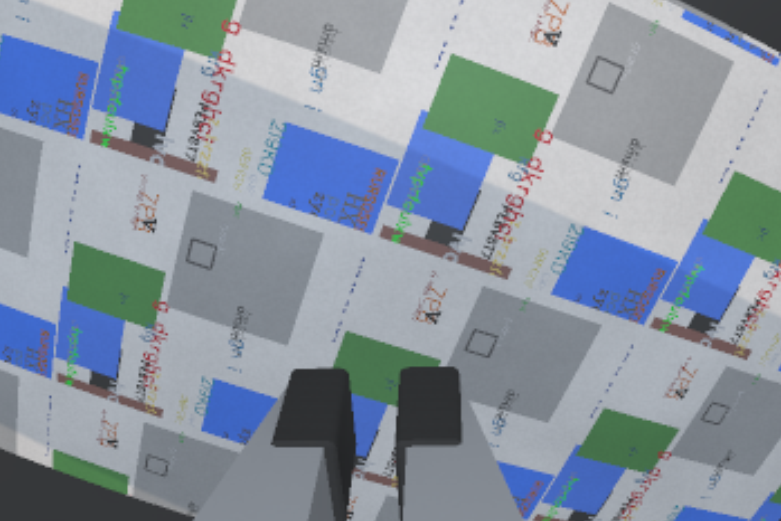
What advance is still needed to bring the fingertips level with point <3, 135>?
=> approx. 1.3 inches
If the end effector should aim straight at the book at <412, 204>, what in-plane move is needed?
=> right by 0.2 inches / up by 0.7 inches
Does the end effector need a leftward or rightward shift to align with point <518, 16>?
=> right
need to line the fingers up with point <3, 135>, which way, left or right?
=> left
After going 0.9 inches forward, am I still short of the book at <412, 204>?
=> yes
